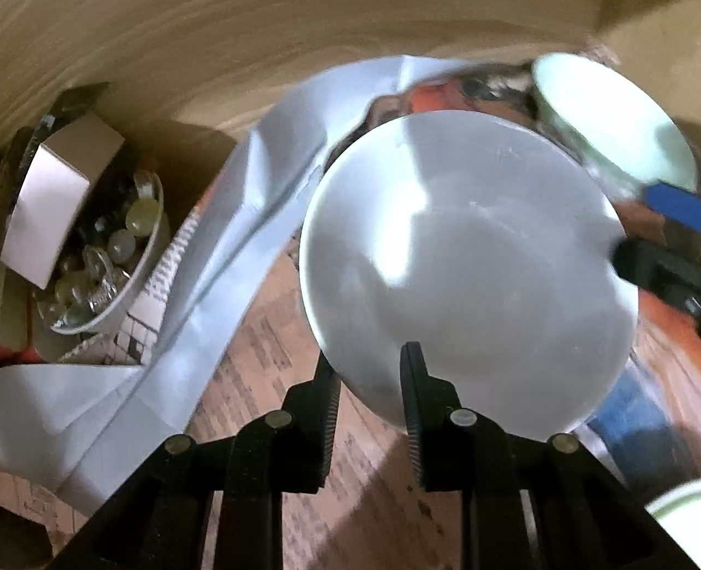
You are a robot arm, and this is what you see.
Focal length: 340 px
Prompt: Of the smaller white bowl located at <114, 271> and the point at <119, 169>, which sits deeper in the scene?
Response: The point at <119, 169> is further away.

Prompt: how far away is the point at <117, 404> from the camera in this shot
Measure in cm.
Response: 13.2 centimeters or so.

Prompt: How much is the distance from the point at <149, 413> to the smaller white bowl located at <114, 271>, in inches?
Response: I'd say 2.7 inches.

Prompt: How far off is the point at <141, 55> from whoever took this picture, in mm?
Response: The point at <141, 55> sits about 123 millimeters away.

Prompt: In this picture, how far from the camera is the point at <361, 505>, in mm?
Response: I'd estimate 115 millimeters.

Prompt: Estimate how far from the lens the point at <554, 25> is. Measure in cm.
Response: 19.3 centimeters.

